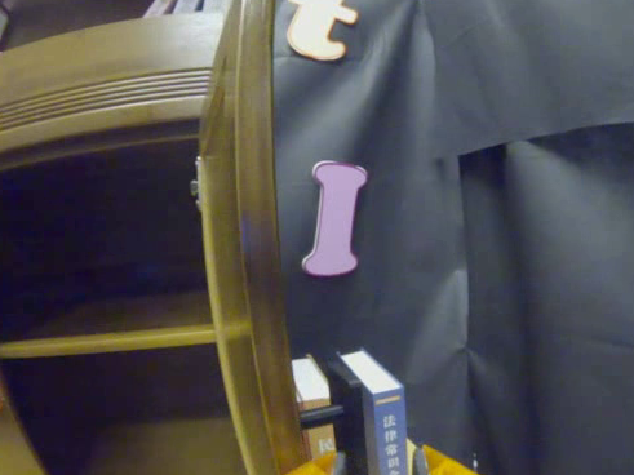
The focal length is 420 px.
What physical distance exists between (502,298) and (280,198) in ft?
1.993

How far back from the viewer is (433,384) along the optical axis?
1.057 metres

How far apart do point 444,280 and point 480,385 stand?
34.3cm

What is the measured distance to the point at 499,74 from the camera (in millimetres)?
760

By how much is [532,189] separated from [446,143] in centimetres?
34.8

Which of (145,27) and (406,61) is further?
(406,61)

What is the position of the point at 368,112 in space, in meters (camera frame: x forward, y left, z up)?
(1.077, -0.129, 0.387)

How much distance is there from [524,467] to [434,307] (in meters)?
0.549

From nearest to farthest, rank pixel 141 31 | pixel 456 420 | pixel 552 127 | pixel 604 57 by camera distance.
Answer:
pixel 141 31 → pixel 604 57 → pixel 552 127 → pixel 456 420

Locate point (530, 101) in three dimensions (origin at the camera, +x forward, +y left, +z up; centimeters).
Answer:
(67.7, -38.8, 31.0)

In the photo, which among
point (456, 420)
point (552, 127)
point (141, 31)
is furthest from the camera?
point (456, 420)

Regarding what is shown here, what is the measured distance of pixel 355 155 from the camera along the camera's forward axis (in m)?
1.073

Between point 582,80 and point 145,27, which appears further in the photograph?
point 582,80

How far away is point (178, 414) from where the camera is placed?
71.0 centimetres

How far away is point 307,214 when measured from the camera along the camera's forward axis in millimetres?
1054

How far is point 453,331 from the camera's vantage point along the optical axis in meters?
1.064

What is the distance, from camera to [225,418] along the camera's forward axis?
69.1 centimetres

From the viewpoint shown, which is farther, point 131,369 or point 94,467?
point 131,369

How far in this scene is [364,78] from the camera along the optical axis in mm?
1081

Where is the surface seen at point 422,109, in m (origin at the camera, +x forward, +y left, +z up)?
(1.102, -0.285, 0.422)

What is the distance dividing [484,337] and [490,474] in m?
0.457

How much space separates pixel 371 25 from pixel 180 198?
86.1 cm

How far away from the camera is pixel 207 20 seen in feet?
1.245
